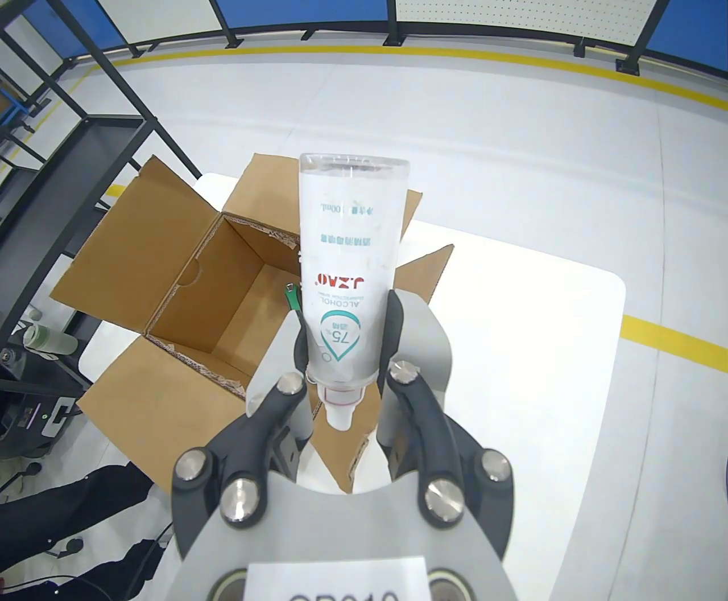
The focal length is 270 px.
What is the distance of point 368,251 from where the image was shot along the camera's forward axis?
9.8 cm

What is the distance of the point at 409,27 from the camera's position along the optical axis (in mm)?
1847

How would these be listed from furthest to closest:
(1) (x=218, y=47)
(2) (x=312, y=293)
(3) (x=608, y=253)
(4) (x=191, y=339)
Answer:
(1) (x=218, y=47) > (3) (x=608, y=253) > (4) (x=191, y=339) > (2) (x=312, y=293)

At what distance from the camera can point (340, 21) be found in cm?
195.6

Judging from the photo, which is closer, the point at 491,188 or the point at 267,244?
the point at 267,244

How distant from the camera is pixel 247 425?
72 mm

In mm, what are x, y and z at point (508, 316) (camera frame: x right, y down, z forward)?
(252, 40, 467)

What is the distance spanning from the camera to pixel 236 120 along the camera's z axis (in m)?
1.875

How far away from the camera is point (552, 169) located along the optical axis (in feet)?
4.353

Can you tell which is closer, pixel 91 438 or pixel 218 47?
pixel 91 438

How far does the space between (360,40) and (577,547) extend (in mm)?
3136

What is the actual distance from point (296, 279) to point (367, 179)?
0.498m

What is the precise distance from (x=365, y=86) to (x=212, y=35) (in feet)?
5.939

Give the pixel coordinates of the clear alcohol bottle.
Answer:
(353, 250)

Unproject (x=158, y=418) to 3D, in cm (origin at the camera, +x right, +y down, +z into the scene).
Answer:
(-24.6, 15.3, 32.5)

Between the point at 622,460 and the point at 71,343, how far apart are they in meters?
1.819

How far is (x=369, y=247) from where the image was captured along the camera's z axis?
0.097 m

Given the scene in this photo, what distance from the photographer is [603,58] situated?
62.84 inches
